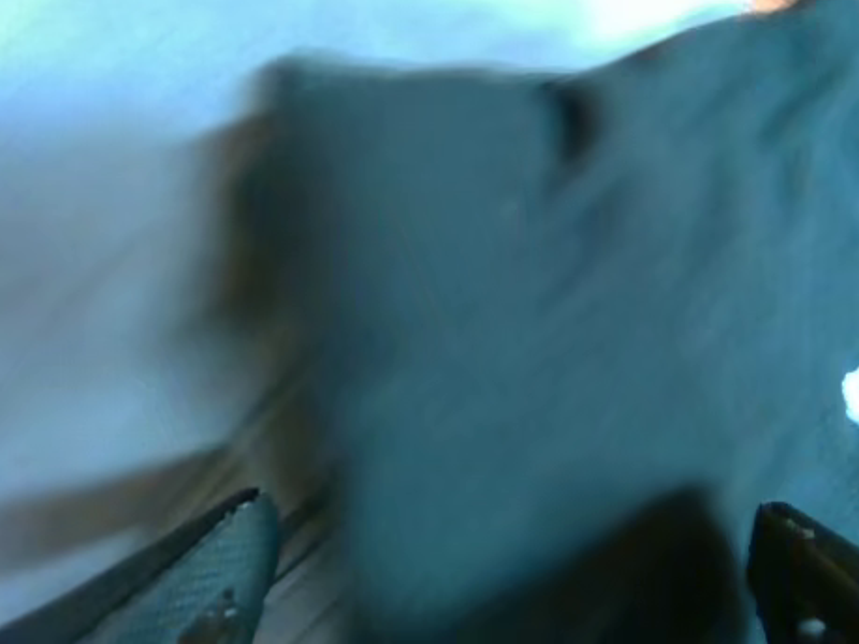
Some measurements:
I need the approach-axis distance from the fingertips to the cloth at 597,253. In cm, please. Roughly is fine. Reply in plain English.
Projected onto the approach axis, the distance from the fingertips to the cloth at 597,253 comes to 4 cm.
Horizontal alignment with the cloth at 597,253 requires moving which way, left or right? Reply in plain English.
The cloth at 597,253 is positioned to the gripper's right.
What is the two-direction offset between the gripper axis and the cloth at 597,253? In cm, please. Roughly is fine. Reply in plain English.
To line the gripper up with the cloth at 597,253 in its own frame, it should move 2 cm to the right and 3 cm up.
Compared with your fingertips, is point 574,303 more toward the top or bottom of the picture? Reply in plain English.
Point 574,303 is closer to the top edge than the fingertips.
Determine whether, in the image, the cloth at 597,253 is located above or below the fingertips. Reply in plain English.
The cloth at 597,253 appears above the fingertips in the image.
